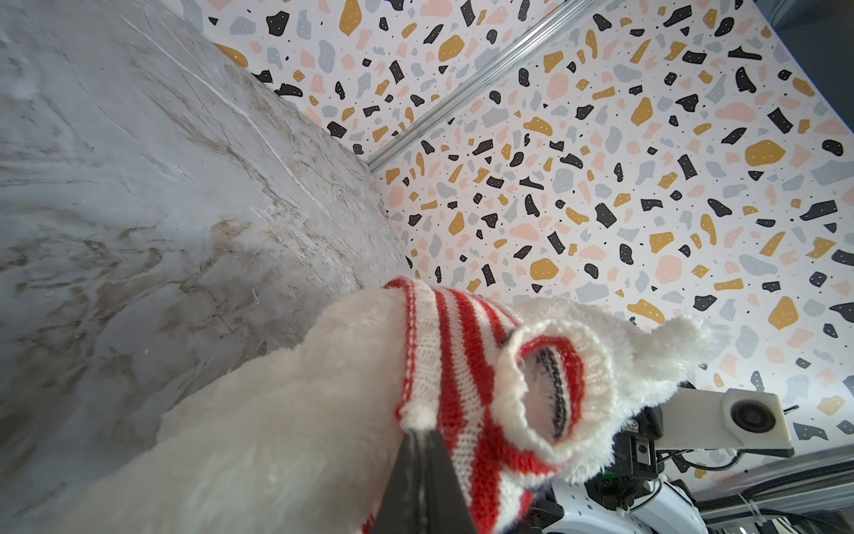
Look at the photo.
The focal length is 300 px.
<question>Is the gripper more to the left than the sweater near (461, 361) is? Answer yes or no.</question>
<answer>Yes.</answer>
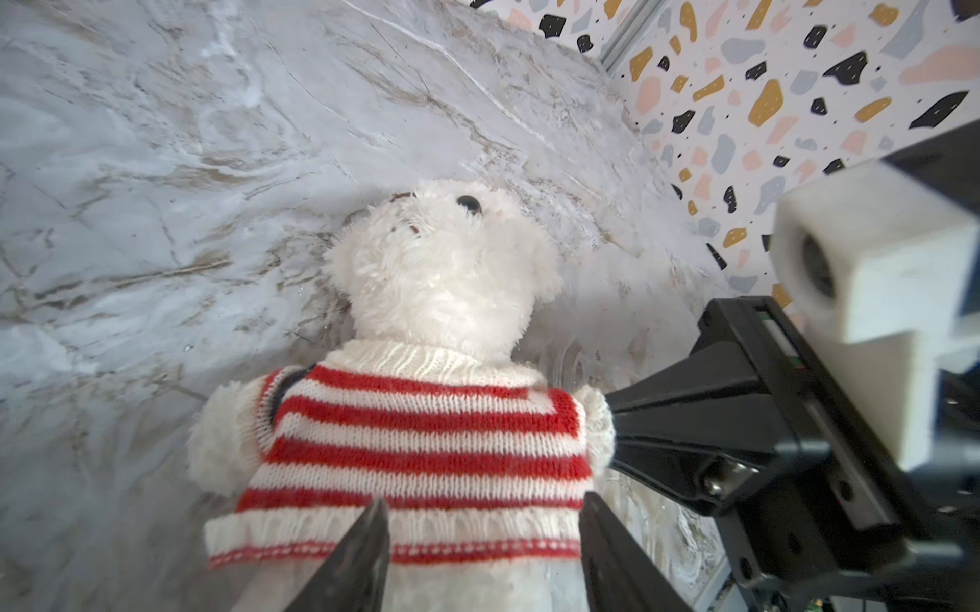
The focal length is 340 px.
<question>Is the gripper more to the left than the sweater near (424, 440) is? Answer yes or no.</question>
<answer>No.</answer>
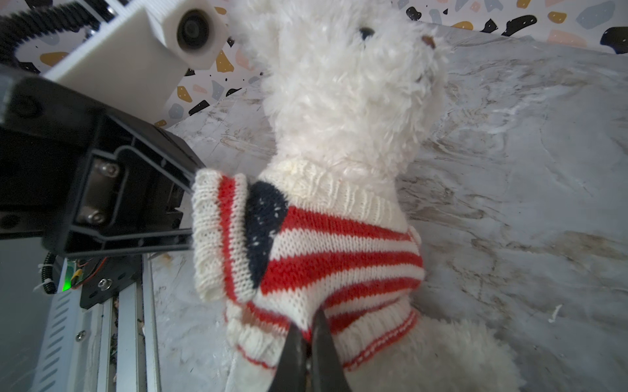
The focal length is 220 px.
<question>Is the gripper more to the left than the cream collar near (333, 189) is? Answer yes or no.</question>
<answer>Yes.</answer>
